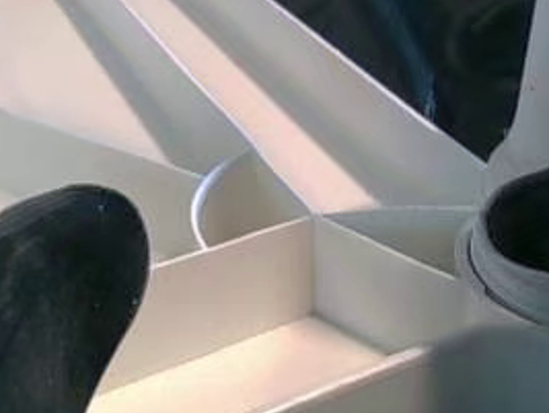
Please tell me the depth of the surface at x=52, y=362 as seen from the camera.
1: 80 millimeters
2: 41 millimeters
1
How far apart, point to point, are the surface at x=223, y=241 and the surface at x=105, y=335?
1: 124 millimeters
2: 262 millimeters
1
I'd like to know which is nearer the camera: the surface at x=105, y=335 or the surface at x=336, y=331.
1: the surface at x=105, y=335
2: the surface at x=336, y=331
1
camera to the surface at x=157, y=118 distance pls
1: 283 millimeters
2: 189 millimeters
1
How much is the distance from the surface at x=52, y=362 to the surface at x=110, y=128?
1: 114 millimeters
2: 208 millimeters
2
I'd like the distance from the camera to the surface at x=15, y=70.
1: 71 millimeters
2: 150 millimeters
3: 317 millimeters
4: 666 millimeters
3
which of the surface at x=110, y=128 and the surface at x=223, y=241 does the camera see from farther away
1: the surface at x=110, y=128
2: the surface at x=223, y=241
1
From the surface at x=336, y=331, how far is the surface at x=157, y=118?
1: 57 millimeters
2: 110 millimeters
2
